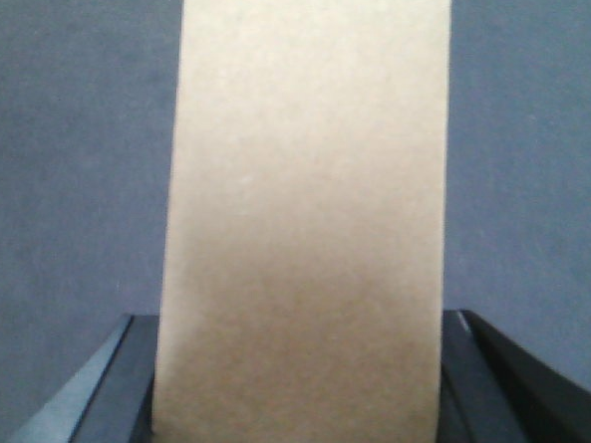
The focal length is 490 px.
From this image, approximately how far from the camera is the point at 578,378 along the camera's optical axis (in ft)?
1.28

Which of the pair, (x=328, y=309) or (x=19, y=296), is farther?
(x=19, y=296)

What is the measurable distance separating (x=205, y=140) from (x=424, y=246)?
4.1 centimetres

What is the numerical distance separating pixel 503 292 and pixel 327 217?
37.4 cm

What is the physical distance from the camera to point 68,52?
449mm

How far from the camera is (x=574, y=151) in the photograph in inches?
18.40

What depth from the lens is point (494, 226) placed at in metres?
0.43

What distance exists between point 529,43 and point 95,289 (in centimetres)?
47.9

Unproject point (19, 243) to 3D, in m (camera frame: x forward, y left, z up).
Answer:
(0.382, 0.215, -0.017)

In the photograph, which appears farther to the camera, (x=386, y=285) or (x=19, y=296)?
(x=19, y=296)

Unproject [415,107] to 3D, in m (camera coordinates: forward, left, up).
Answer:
(0.084, -0.020, 0.020)

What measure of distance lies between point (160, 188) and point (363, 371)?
14.02 inches

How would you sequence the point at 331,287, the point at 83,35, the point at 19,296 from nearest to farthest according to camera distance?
the point at 331,287 < the point at 19,296 < the point at 83,35

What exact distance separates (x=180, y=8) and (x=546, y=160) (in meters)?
0.38

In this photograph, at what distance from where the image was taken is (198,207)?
0.08 meters

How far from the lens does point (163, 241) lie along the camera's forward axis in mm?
396

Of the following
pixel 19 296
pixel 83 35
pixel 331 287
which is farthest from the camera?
pixel 83 35

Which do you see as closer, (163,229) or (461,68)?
(163,229)

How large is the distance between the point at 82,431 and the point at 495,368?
0.07m

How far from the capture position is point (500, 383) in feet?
0.27

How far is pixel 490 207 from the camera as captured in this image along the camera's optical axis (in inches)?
17.24

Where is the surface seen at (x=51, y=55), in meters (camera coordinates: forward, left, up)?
(0.446, 0.223, 0.152)

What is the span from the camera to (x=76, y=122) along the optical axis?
0.42 metres
